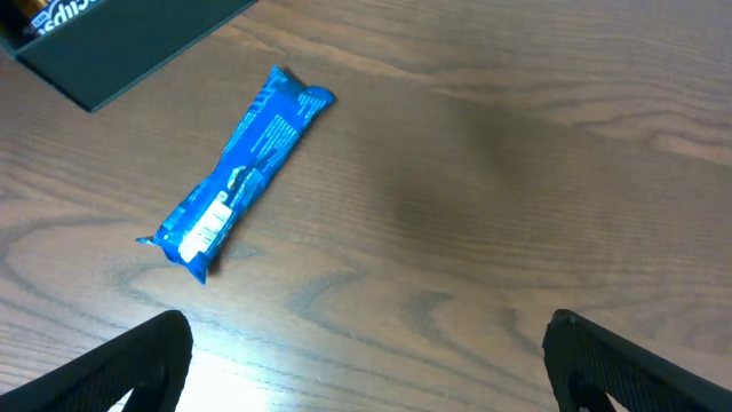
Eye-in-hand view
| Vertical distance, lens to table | 31.0 cm |
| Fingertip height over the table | 21.0 cm |
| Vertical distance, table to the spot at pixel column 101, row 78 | 2.4 cm |
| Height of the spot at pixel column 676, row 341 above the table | 0.0 cm |
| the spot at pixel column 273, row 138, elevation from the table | 3.8 cm |
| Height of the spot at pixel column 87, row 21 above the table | 7.5 cm |
